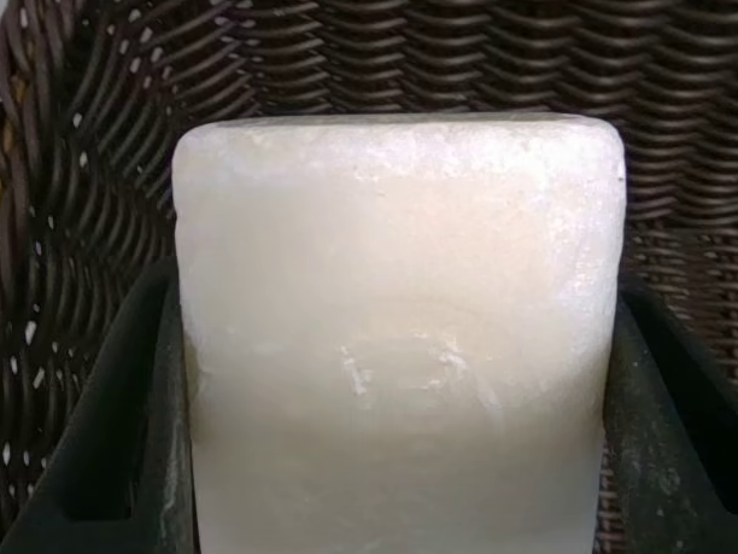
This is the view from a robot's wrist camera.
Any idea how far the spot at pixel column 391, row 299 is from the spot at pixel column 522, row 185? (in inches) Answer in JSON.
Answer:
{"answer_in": 1}
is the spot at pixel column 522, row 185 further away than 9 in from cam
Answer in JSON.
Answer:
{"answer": false}
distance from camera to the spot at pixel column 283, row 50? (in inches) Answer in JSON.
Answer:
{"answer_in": 8}
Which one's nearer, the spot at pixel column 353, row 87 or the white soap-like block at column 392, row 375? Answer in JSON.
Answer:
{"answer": "white soap-like block at column 392, row 375"}
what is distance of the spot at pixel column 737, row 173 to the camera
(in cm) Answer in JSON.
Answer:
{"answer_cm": 23}
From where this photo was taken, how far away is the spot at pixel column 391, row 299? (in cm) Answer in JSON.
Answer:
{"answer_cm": 13}
